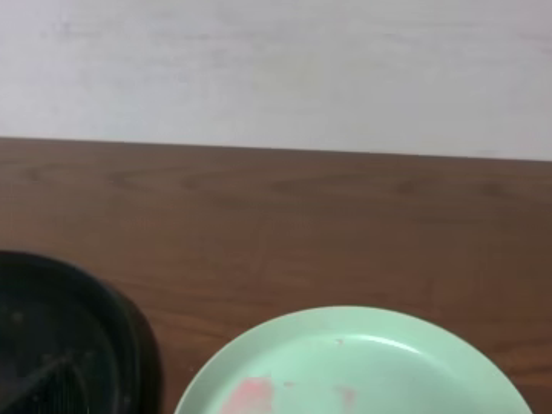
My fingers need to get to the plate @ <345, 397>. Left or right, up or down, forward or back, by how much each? Right: 16 mm / down: 146 mm / forward: 143 mm
